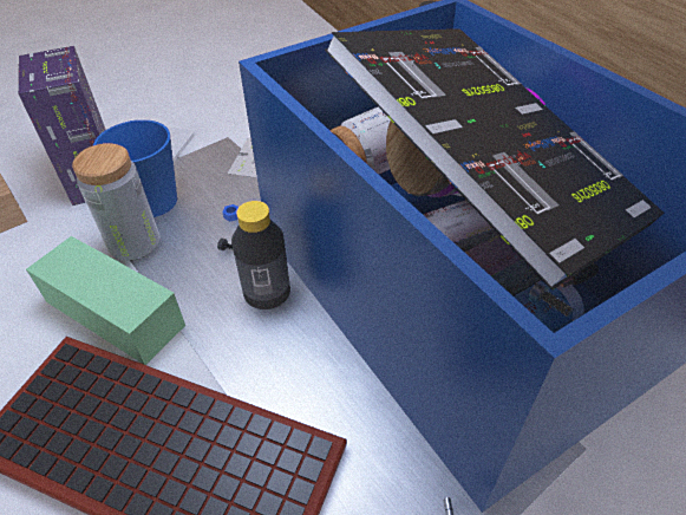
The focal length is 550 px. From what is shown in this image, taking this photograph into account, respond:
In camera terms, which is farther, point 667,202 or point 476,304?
point 667,202

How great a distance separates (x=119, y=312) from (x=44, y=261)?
0.118 m

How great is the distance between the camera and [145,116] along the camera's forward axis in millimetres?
852

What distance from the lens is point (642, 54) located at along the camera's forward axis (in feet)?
2.231

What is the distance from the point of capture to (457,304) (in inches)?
13.48

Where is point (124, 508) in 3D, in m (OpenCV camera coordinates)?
(-0.172, 0.197, 0.432)

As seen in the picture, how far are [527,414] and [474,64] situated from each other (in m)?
0.307

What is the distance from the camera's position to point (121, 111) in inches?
33.97

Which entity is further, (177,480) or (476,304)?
(177,480)

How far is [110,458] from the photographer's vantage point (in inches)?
17.98

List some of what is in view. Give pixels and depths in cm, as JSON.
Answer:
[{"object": "keyboard", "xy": [158, 451], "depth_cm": 46.2}, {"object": "jar", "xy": [116, 201], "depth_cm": 56.9}, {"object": "book", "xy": [498, 147], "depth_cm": 40.7}, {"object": "block", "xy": [108, 298], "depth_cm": 52.9}]

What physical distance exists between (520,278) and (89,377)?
431 mm

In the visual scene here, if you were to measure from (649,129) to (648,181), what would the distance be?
0.151 feet

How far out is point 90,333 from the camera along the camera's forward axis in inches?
22.38

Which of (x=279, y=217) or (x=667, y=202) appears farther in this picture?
(x=279, y=217)

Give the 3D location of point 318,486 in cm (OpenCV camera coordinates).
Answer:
(-2.0, 18.3, 44.2)

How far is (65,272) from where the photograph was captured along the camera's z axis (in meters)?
0.554

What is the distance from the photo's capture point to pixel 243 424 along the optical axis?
476 mm
